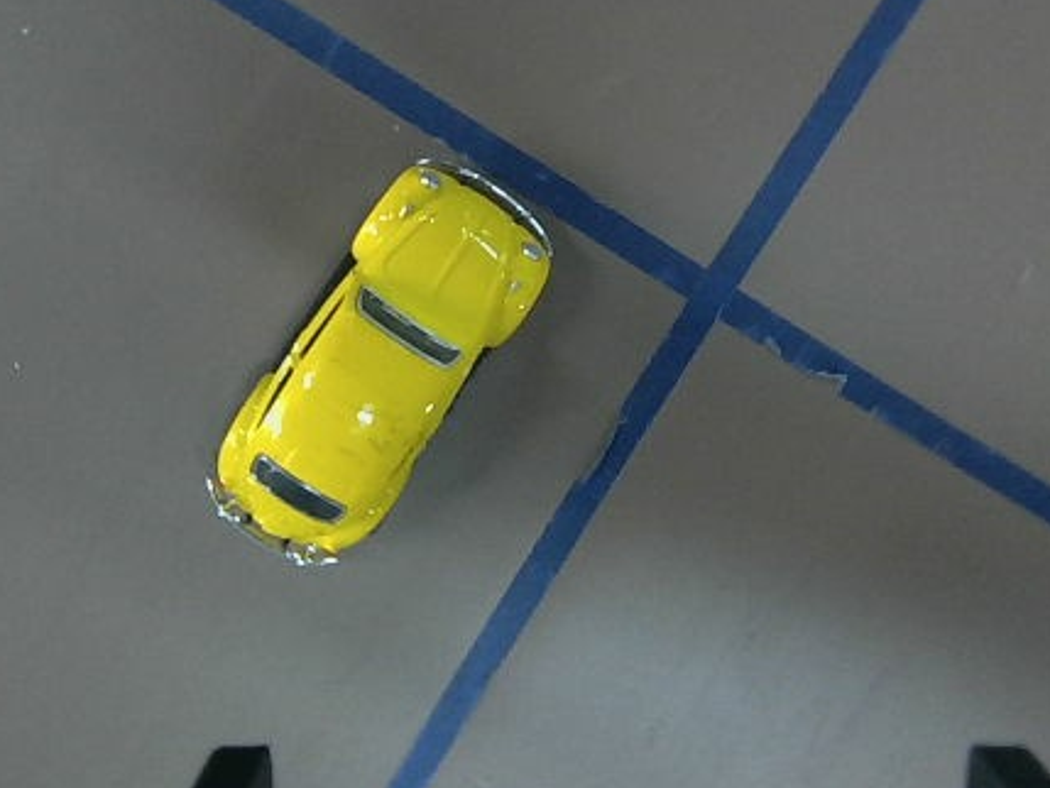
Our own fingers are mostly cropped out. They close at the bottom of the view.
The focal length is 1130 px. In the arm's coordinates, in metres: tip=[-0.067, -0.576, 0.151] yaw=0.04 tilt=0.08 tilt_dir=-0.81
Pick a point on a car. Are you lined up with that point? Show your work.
Car: pixel (444, 275)
Spot straight below the gripper: (539, 485)
Gap right in the image ≈ -0.024 m
Gap up in the image ≈ 0.061 m
Image right, in the arm's axes = (cos(yaw), sin(yaw)) = (cos(0.04), sin(0.04)) = (0.999, 0.040)
Image up, in the arm's axes = (-sin(yaw), cos(yaw)) = (-0.040, 0.999)
Move = gap right · image right + gap up · image up = -0.024 · (0.999, 0.040) + 0.061 · (-0.040, 0.999) = (-0.026, 0.060) m
Target = tip + move = (-0.067, -0.576) + (-0.026, 0.060) = (-0.093, -0.516) m
Length of the move = √((-0.026)² + 0.060²) = 0.065 m
Lined up (within 0.02 m)? 0.065 ≥ 0.02, so no
